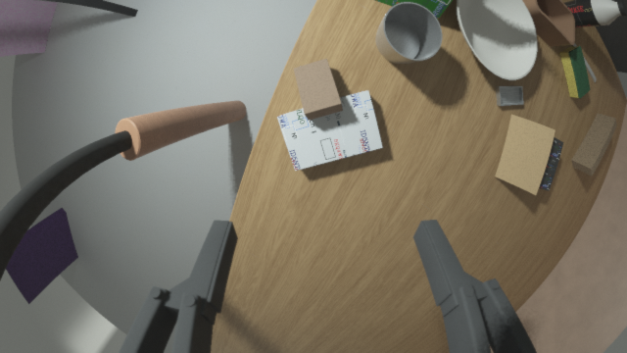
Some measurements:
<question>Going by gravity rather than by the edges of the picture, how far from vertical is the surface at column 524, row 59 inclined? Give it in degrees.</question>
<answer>36°</answer>
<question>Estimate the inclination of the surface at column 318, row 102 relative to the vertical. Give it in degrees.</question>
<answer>62°</answer>
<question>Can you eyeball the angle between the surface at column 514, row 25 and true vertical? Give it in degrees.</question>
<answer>52°</answer>
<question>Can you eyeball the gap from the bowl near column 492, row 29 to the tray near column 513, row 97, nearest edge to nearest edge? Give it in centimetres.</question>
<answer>2.8 cm</answer>
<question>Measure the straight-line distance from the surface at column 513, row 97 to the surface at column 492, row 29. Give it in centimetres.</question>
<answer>12.9 cm</answer>
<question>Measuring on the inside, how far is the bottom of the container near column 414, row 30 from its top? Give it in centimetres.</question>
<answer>6.8 cm</answer>
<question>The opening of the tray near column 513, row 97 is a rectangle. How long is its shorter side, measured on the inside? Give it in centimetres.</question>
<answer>2.9 cm</answer>
